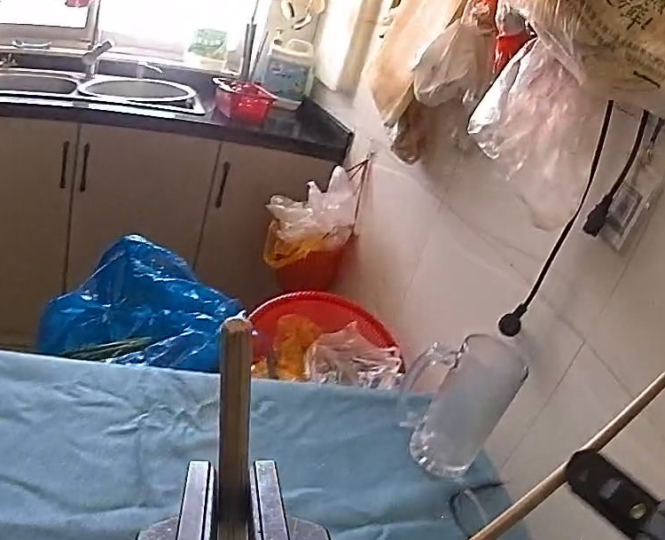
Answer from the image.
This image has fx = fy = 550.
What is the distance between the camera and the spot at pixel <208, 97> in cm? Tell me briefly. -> 158.1 centimeters or so.
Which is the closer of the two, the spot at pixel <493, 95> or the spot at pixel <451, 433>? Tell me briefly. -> That would be the spot at pixel <451, 433>.
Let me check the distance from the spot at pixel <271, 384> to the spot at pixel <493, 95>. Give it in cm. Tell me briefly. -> I get 48.1 centimeters.
